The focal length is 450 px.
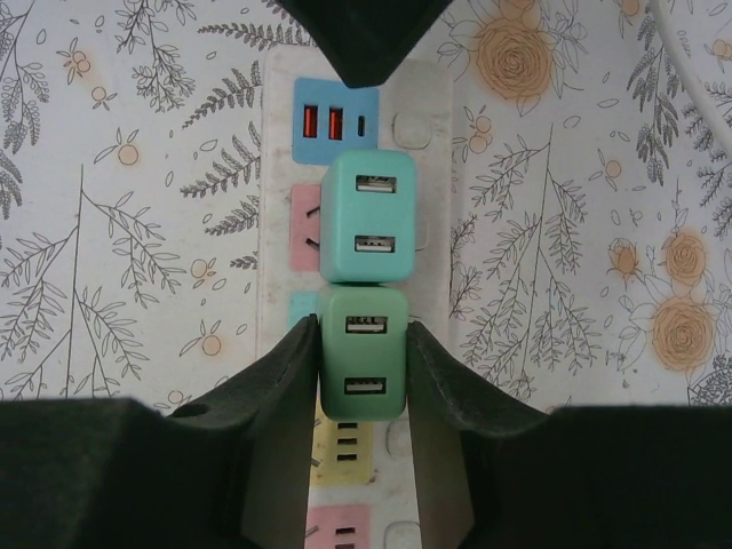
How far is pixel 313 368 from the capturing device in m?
0.114

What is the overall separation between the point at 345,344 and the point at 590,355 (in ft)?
0.526

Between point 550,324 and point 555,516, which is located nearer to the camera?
point 555,516

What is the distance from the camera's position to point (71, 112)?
18.7 cm

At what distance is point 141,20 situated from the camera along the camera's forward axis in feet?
0.632

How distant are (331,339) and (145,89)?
5.67 inches

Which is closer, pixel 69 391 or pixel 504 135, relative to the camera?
pixel 69 391

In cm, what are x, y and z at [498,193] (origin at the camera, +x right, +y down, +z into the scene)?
(6.5, -3.9, 22.4)

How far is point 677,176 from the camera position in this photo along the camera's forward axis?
0.245 meters

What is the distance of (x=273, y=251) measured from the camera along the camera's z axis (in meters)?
0.173

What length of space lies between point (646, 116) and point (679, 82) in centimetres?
3.0

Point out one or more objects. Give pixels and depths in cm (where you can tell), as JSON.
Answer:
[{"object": "teal plug", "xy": [367, 215], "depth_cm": 13.3}, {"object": "white cable", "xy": [679, 66]}, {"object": "green plug", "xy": [364, 353], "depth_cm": 13.2}, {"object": "strip", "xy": [424, 103], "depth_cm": 18.5}]

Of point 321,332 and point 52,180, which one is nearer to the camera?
point 321,332

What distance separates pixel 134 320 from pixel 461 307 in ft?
0.485

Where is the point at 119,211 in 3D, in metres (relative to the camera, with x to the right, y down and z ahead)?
(-0.106, -0.026, 0.190)

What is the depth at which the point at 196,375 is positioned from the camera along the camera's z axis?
0.195 m

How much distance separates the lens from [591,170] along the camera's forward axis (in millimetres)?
234

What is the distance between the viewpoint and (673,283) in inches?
9.58
